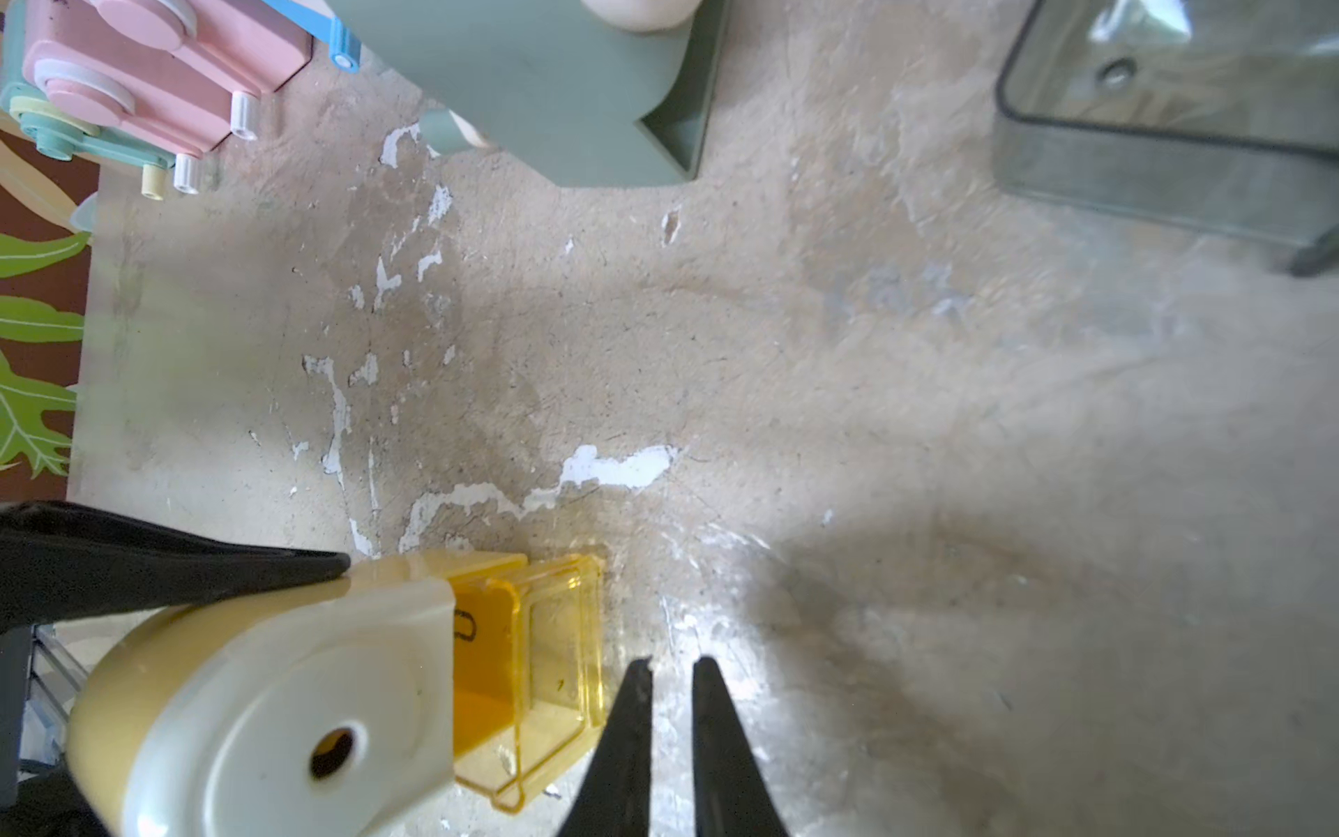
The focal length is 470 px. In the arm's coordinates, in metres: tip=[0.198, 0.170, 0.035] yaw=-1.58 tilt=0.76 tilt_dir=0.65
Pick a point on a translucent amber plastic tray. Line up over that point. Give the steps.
Translucent amber plastic tray: at (558, 653)
Going straight down, the gripper lands at: (724, 642)
Error right in the picture ≈ -0.050 m
Error up in the picture ≈ -0.009 m
Picture right, in the arm's axes = (cos(yaw), sin(yaw)) = (cos(-1.58), sin(-1.58)) = (-0.009, -1.000)
Picture up, in the arm's axes = (-sin(yaw), cos(yaw)) = (1.000, -0.009)
Move = error right · picture right + error up · picture up = -0.050 · (-0.009, -1.000) + (-0.009) · (1.000, -0.009) = (-0.009, 0.050) m
Target = tip + move = (0.198, 0.170) + (-0.009, 0.050) = (0.189, 0.220) m
Length of the move = √((-0.009)² + 0.050²) = 0.051 m
Already lined up (within 0.02 m)? 0.051 ≥ 0.02, so no
